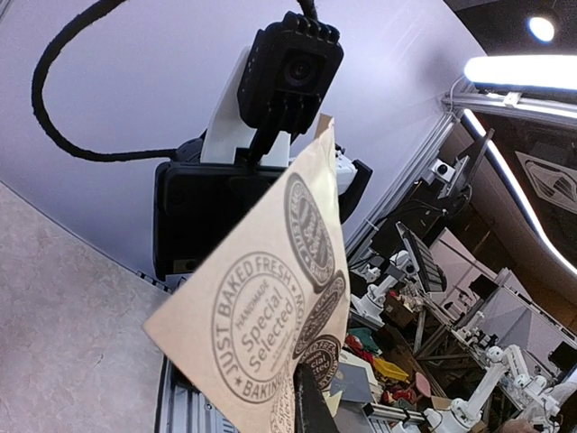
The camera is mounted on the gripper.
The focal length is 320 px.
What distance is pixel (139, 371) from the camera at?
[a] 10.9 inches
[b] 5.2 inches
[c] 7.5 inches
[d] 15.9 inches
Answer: d
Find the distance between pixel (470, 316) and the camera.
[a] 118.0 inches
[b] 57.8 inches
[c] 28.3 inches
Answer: a
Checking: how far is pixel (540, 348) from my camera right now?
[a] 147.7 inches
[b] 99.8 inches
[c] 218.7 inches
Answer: b
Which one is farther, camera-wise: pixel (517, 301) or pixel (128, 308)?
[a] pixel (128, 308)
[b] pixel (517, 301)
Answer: b
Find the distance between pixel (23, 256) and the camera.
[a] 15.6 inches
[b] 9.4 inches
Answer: a
